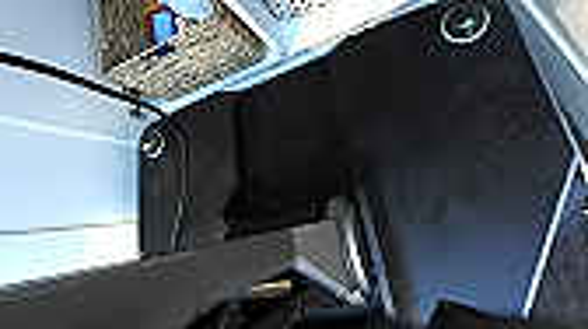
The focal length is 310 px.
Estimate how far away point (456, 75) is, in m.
0.387
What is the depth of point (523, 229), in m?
0.325
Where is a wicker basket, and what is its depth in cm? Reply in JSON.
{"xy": [218, 47], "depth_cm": 64.2}
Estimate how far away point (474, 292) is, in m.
0.331
